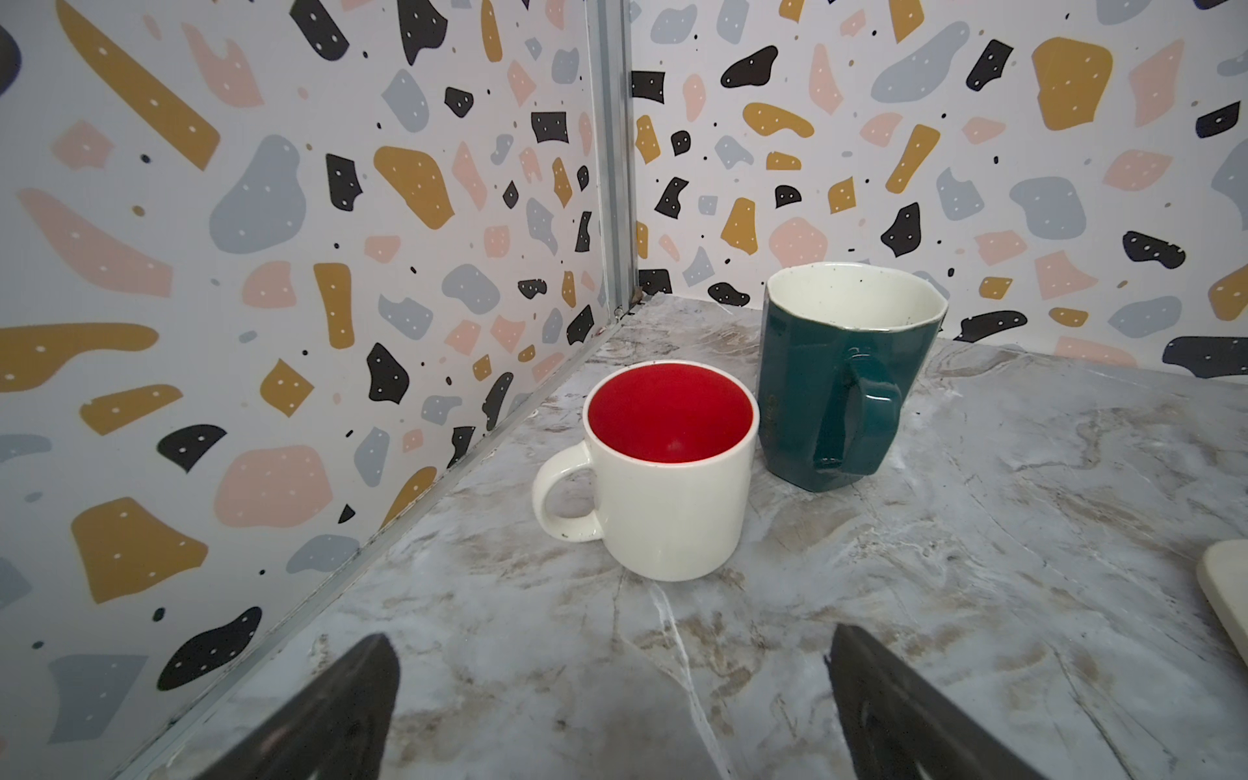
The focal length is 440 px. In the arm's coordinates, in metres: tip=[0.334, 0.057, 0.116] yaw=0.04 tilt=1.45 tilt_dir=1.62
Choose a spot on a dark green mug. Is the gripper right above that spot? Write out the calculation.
Dark green mug: pixel (829, 394)
Going straight down, the gripper lands: below the picture
Error right in the picture ≈ 0.104 m
Error up in the picture ≈ 0.131 m
Picture right, in the arm's axes = (cos(yaw), sin(yaw)) = (cos(0.04), sin(0.04)) = (0.999, 0.040)
Picture up, in the arm's axes = (-sin(yaw), cos(yaw)) = (-0.040, 0.999)
Move = error right × picture right + error up × picture up = 0.104 × (0.999, 0.040) + 0.131 × (-0.040, 0.999) = (0.099, 0.135) m
Goal = tip + move = (0.334, 0.057) + (0.099, 0.135) = (0.433, 0.192) m
Length of the move = √(0.099² + 0.135²) = 0.167 m
Lined up (within 0.02 m)? 0.167 ≥ 0.02, so no
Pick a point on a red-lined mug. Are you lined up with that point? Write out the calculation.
Red-lined mug: pixel (669, 418)
Going straight down, the gripper lands: below the picture
Error right in the picture ≈ 0.028 m
Error up in the picture ≈ 0.155 m
Picture right, in the arm's axes = (cos(yaw), sin(yaw)) = (cos(0.04), sin(0.04)) = (0.999, 0.040)
Picture up, in the arm's axes = (-sin(yaw), cos(yaw)) = (-0.040, 0.999)
Move = error right × picture right + error up × picture up = 0.028 × (0.999, 0.040) + 0.155 × (-0.040, 0.999) = (0.022, 0.156) m
Goal = tip + move = (0.334, 0.057) + (0.022, 0.156) = (0.356, 0.213) m
Length of the move = √(0.022² + 0.156²) = 0.158 m
Lined up (within 0.02 m)? 0.158 ≥ 0.02, so no
